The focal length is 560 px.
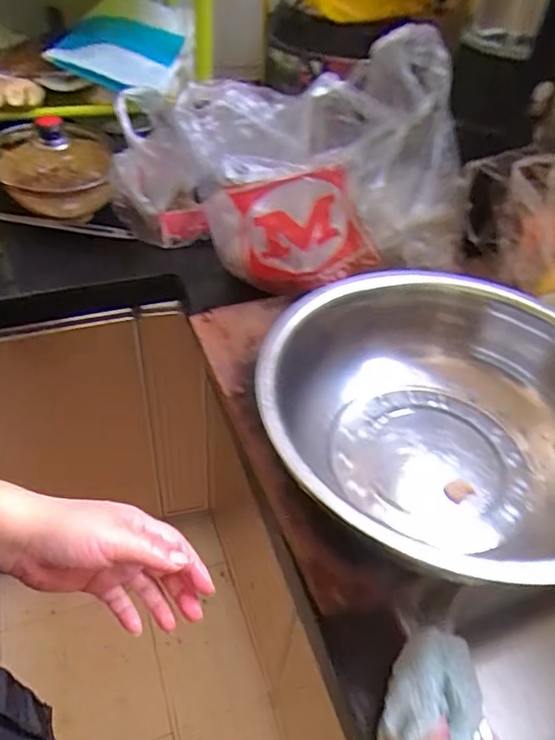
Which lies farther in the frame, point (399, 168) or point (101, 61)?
point (101, 61)

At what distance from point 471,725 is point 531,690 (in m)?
0.271

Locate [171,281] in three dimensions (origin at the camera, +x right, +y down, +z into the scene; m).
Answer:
(-0.148, -0.123, 0.786)

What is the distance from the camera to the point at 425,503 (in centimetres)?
52.4

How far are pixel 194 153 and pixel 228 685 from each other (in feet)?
3.357

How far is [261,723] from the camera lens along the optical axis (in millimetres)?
1108

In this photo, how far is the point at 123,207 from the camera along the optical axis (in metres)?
0.857

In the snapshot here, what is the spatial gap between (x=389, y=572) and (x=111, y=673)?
0.962m

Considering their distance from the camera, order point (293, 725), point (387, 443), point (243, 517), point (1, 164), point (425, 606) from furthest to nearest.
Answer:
point (243, 517) → point (293, 725) → point (1, 164) → point (387, 443) → point (425, 606)

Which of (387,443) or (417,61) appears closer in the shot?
(387,443)

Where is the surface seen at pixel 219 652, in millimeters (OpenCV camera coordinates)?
(-123, 601, 1198)

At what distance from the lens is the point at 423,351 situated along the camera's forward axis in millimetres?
586

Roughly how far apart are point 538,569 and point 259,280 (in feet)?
1.609

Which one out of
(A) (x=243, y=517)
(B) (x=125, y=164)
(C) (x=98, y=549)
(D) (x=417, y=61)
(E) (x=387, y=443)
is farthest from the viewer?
(A) (x=243, y=517)

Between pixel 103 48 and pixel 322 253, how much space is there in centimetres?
49.8

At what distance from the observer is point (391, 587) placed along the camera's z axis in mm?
455

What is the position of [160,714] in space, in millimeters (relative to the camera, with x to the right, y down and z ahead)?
(-236, 694, 1134)

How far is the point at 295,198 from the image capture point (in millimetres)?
668

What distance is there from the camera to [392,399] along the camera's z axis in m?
0.608

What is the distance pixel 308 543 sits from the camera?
0.489 meters

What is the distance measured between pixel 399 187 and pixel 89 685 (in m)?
1.122

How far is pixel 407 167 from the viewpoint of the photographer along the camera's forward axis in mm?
707

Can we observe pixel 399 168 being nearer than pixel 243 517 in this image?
Yes
